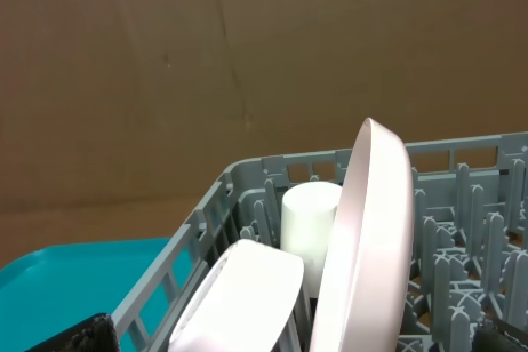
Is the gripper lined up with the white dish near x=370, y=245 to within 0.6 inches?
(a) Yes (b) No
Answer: (b)
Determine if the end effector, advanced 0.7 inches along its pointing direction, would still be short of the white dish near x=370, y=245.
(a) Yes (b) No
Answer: (a)
